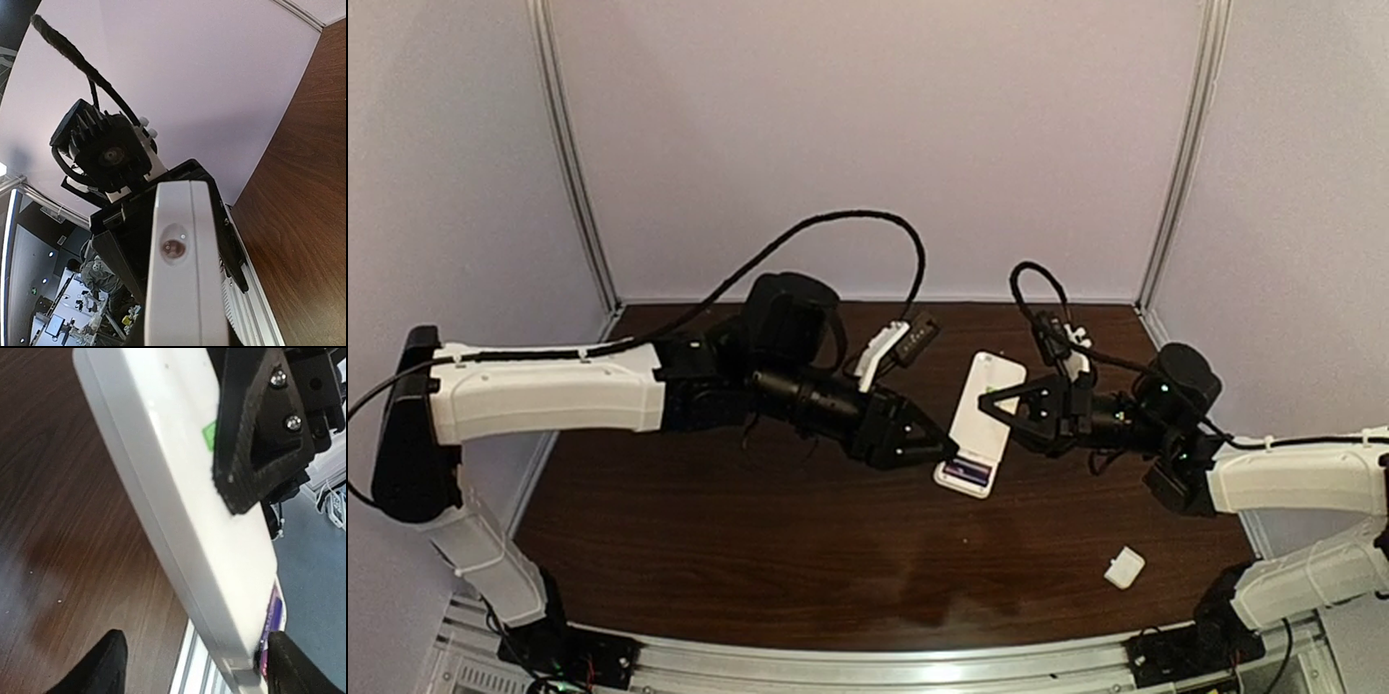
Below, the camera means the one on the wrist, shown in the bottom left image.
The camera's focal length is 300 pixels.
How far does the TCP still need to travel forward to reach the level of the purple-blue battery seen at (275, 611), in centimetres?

1.9 centimetres

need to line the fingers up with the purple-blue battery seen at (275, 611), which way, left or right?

Right

